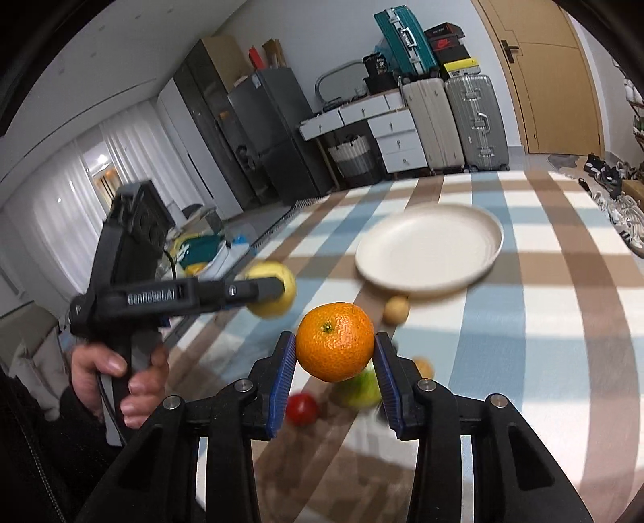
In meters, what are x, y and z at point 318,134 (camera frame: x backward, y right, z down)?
(-1.953, -0.137, -1.295)

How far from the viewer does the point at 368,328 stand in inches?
4.77

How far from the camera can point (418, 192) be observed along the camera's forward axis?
0.463 metres

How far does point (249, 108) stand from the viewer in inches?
75.71

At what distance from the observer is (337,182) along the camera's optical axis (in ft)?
7.741

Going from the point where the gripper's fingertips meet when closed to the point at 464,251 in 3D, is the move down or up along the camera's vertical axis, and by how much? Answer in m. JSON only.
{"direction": "up", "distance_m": 0.069}

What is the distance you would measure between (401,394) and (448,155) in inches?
79.33

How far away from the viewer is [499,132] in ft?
4.067

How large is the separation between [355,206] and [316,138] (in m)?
1.975

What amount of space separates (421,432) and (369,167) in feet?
7.352

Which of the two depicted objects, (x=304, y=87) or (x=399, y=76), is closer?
(x=399, y=76)

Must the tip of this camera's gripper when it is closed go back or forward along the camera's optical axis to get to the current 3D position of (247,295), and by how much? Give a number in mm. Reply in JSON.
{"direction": "forward", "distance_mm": 31}

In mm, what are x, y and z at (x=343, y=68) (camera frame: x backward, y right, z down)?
(-1716, 96, -1996)

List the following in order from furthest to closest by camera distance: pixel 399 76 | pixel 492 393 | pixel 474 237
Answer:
1. pixel 399 76
2. pixel 474 237
3. pixel 492 393

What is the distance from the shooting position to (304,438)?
0.170 m

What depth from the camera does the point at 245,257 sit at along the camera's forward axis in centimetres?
87.7

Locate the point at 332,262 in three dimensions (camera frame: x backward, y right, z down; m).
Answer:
(-0.370, -0.002, -0.023)

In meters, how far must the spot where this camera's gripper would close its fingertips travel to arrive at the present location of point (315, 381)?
0.105

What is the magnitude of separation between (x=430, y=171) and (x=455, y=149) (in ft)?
0.989

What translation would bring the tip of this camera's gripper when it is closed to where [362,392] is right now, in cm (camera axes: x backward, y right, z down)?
(-2.5, 1.9, 4.1)

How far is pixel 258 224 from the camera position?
2.650 metres

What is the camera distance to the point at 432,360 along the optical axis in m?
0.185

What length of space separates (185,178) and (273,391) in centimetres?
381.9

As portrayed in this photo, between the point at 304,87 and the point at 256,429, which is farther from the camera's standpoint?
the point at 304,87

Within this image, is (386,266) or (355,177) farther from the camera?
(355,177)

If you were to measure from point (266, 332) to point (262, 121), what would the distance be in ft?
7.934

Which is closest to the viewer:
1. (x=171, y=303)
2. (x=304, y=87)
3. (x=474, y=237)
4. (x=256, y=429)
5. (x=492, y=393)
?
(x=256, y=429)
